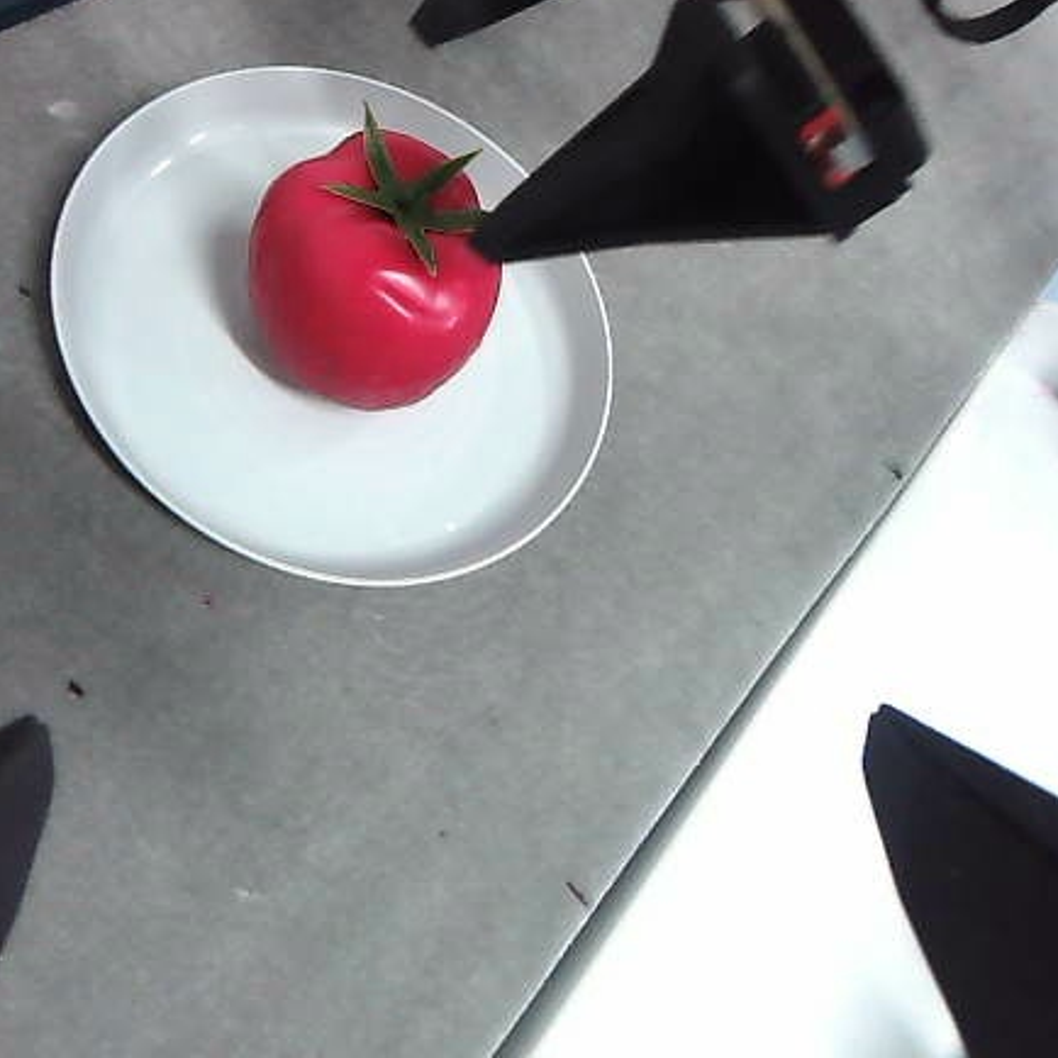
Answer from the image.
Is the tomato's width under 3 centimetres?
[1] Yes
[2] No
[2]
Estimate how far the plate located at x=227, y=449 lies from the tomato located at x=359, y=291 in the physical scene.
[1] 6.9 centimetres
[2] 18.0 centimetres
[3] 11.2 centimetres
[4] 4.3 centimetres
[1]
